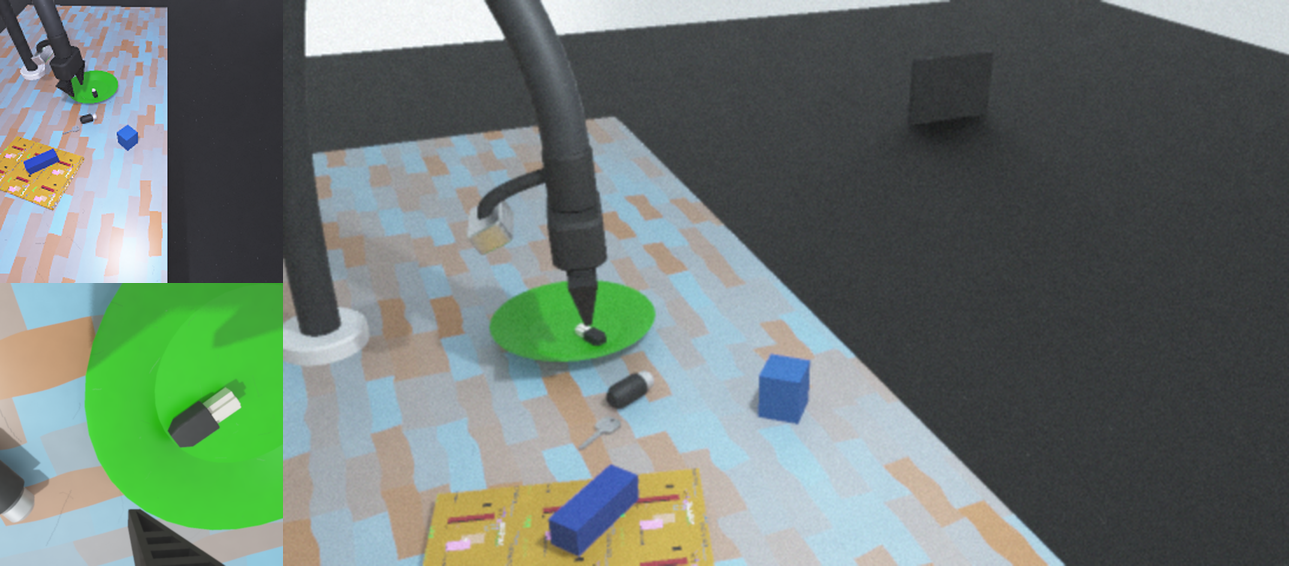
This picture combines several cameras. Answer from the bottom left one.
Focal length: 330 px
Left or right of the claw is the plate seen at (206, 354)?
right
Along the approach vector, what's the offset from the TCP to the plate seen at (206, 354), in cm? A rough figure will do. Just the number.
8
